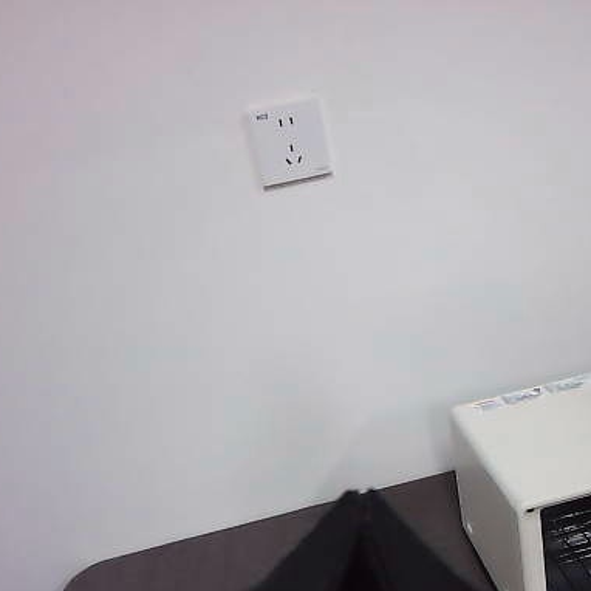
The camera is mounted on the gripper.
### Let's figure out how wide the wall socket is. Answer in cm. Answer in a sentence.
To fit around the wall socket, the fingers should spread 8.6 cm.

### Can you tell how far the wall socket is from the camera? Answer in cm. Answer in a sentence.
The distance between the lens and the wall socket is 82.6 cm.

